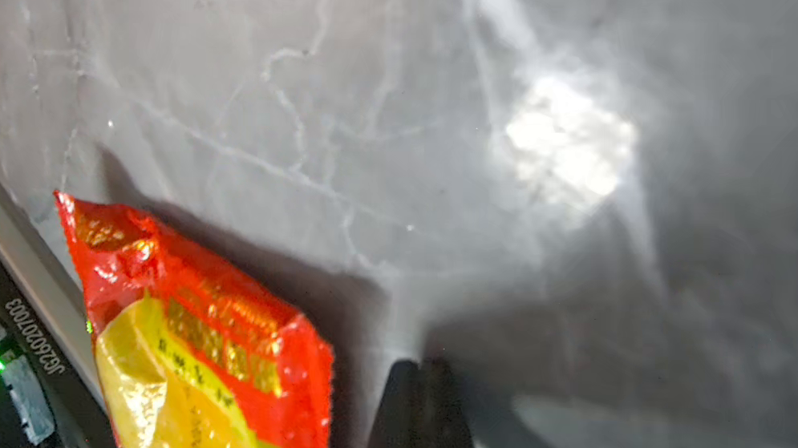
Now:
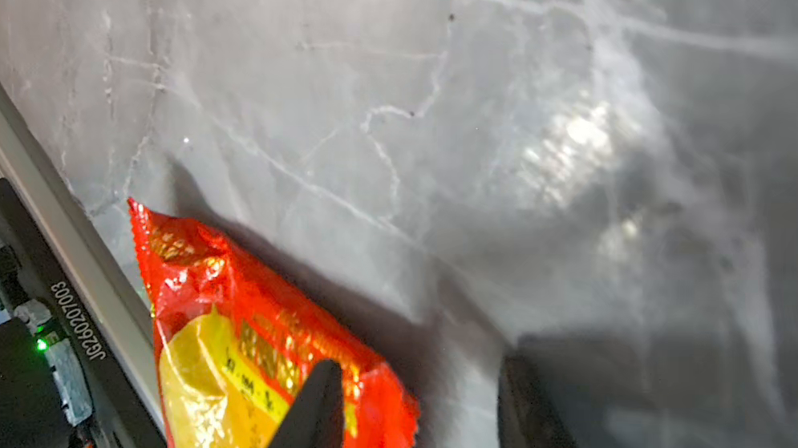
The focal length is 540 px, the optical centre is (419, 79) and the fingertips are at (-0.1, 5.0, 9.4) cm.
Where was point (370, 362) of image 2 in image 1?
[287, 316]
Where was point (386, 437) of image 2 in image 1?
[312, 393]
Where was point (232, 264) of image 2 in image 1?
[158, 242]
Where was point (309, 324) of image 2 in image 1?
[229, 289]
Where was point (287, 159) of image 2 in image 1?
[202, 124]
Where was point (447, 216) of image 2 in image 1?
[349, 154]
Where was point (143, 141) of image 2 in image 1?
[73, 133]
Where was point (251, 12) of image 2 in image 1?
out of view
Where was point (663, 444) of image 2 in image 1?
[566, 353]
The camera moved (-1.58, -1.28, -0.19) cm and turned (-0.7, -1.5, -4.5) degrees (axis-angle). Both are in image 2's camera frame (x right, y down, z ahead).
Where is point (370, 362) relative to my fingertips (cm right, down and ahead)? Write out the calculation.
Match in image 1: (287, 316)
Lens distortion: small
With the camera's turn undone = (287, 316) rotated by (0.7, 1.5, 4.5) degrees = (285, 296)
Disparity in x = 285 - 370 = -85 px
Pixels from centre = 285 - 419 = -134 px
Depth = (focal length × move right - pixels from centre × move ahead) / disparity = (540 × (-1.58) - (-134) × (-0.19)) / (-85) = (-853.2 - 25.46) / (-85) = -878.66 / (-85) = 10.3 cm
Right of the camera ≈ -0.9 cm
Down from the camera ≈ 5.1 cm
Offset = (right, down, depth) - fingertips = (-0.9, 5.1, 10.3) - (-0.1, 5.0, 9.4) = (-0.8, 0.1, 0.9) cm
If I closed now, would that point be between the fingertips? maybe
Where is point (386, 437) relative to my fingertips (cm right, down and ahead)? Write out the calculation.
Match in image 1: (312, 393)
Lens distortion: small
With the camera's turn undone = (312, 393) rotated by (0.7, 1.5, 4.5) degrees = (304, 374)
Disparity in x = 304 - 386 = -82 px
Pixels from centre = 304 - 419 = -115 px
Depth = (focal length × move right - pixels from centre × move ahead) / disparity = (540 × (-1.58) - (-115) × (-0.19)) / (-82) = (-853.2 - 21.85) / (-82) = -875.05 / (-82) = 10.7 cm
Right of the camera ≈ -0.6 cm
Down from the camera ≈ 6.6 cm
Offset = (right, down, depth) - fingertips = (-0.6, 6.6, 10.7) - (-0.1, 5.0, 9.4) = (-0.5, 1.6, 1.3) cm
If I closed now, would that point be between the fingertips? no
